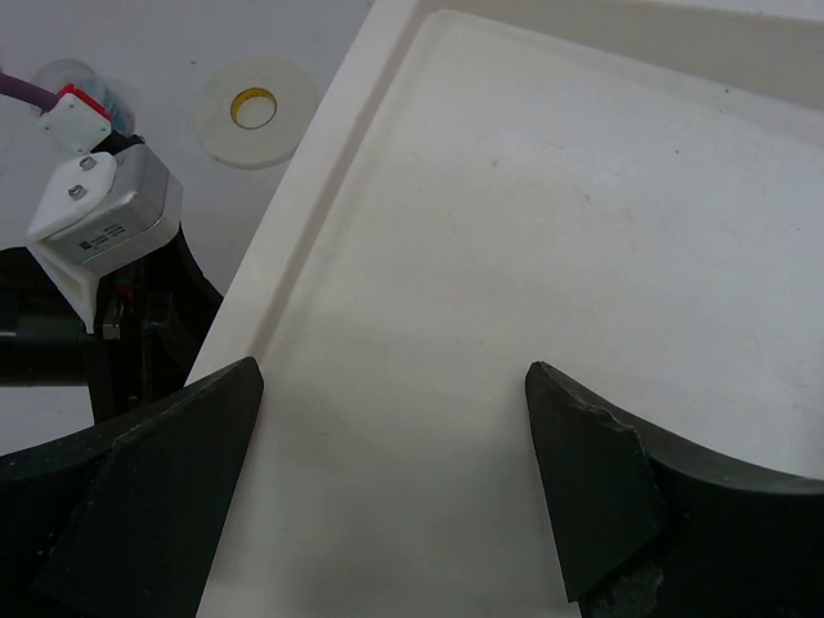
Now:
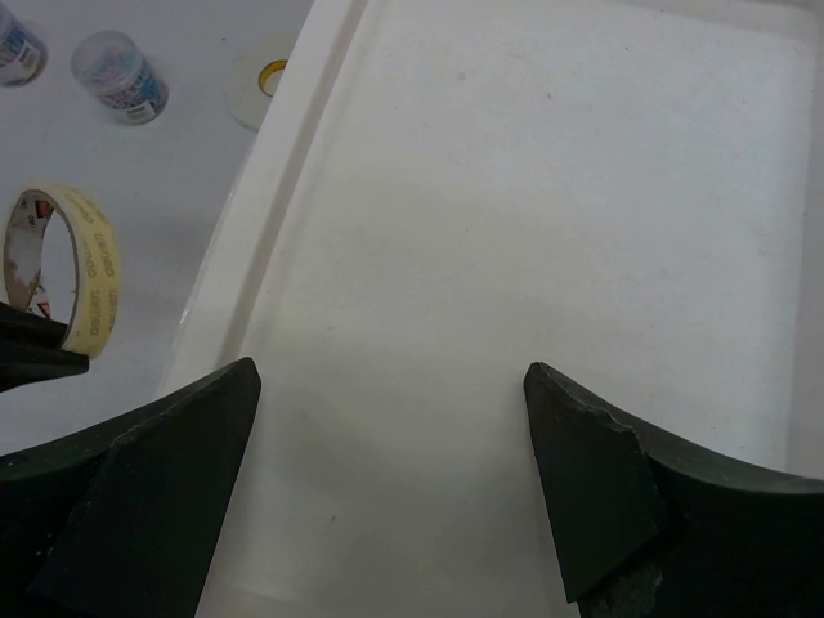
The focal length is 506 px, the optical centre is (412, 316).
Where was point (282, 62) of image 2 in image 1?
[257, 90]
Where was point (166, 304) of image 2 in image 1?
hidden
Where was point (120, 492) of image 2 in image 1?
on the gripper
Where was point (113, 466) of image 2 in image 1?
on the gripper
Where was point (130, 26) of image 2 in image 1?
[93, 46]
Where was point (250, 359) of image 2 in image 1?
on the gripper
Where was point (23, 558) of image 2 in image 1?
on the gripper
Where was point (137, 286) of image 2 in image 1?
hidden
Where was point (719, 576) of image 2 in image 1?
on the gripper
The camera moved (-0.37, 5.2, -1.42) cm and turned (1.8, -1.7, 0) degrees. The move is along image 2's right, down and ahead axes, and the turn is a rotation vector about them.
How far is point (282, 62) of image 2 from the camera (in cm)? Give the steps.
Match in image 1: (257, 90)
Lens distortion: small
Without the rotation = (257, 90) rotated by (-1.8, 1.7, 0) degrees = (275, 111)
Parallax in y = 111 - 62 = 49 px
Pixels from centre = 111 - 316 = -205 px
Depth = (focal length * move down - pixels from centre * move ahead) / parallax = (506 * 5.2 - (-205) * (-1.42)) / 49 = (2631.2 - 291.1) / 49 = 2340.1 / 49 = 47.8 cm
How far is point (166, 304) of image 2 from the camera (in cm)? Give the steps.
Match in image 1: hidden, so can't triangulate
Estimated depth ~ 42.5 cm
